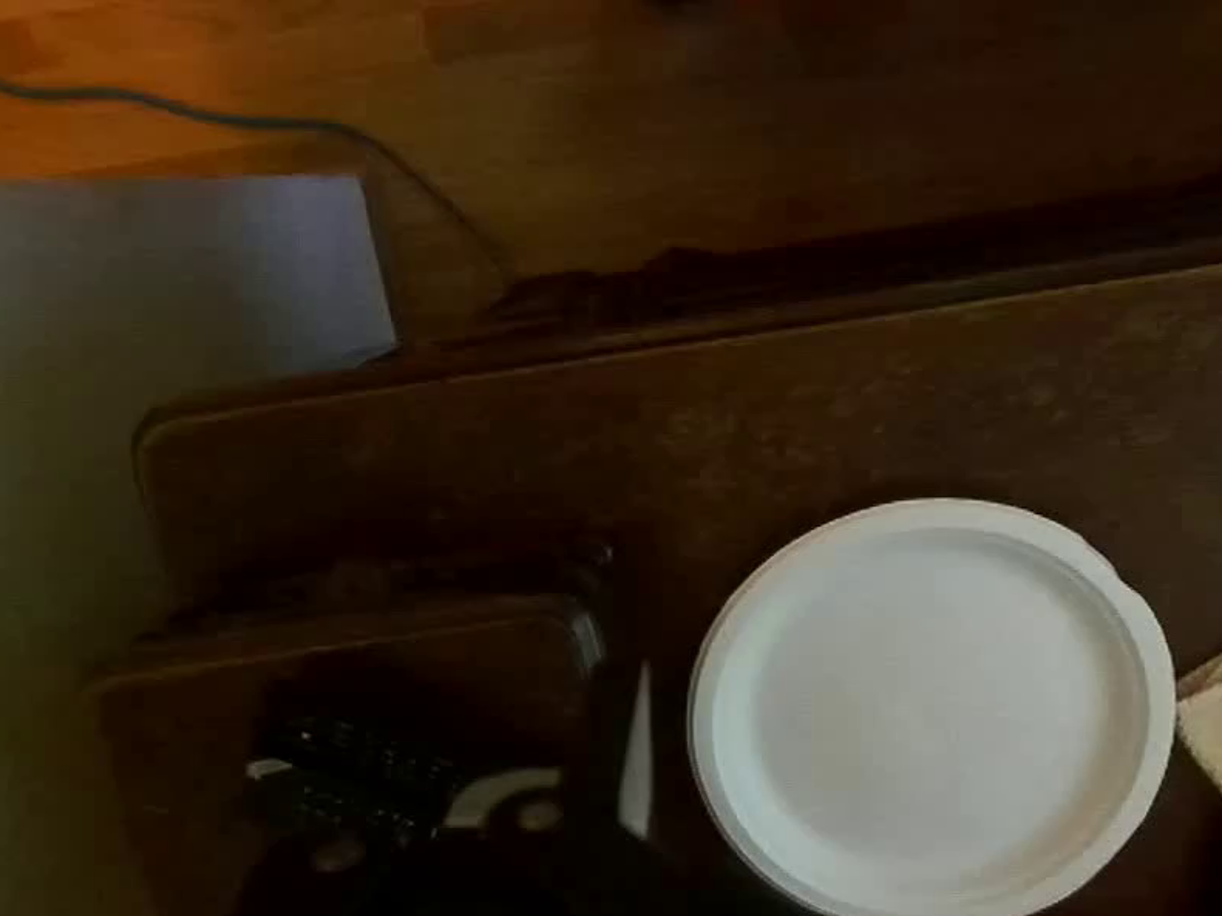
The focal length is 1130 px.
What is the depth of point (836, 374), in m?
0.572
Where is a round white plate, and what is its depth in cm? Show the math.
Position in the image: (932, 697)
Edges: (691, 715), (1173, 715)
Apparent size = 1173 − 691 = 482 px
Physical size ≈ 25.5 cm
Depth = focal length × physical size / apparent size = 1130 × 25.5 / 482 = 59.8 cm
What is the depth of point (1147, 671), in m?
0.587
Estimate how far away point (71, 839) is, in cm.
74.7
